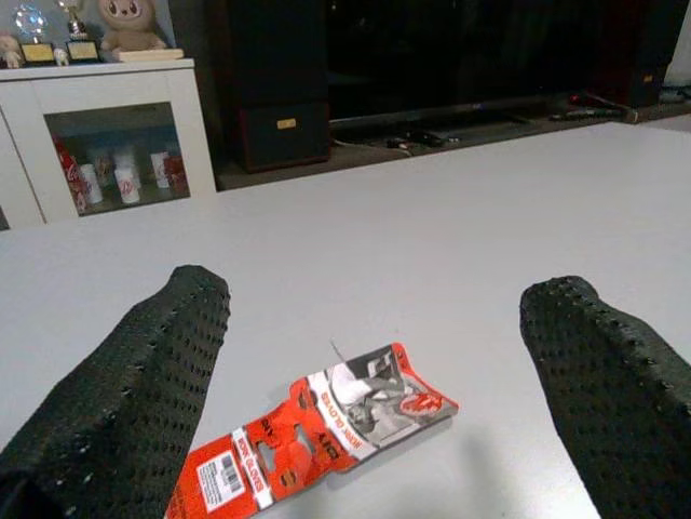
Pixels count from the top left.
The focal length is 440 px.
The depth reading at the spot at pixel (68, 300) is 388 mm.
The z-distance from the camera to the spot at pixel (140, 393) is 64 mm.
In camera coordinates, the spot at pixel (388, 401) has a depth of 255 mm.
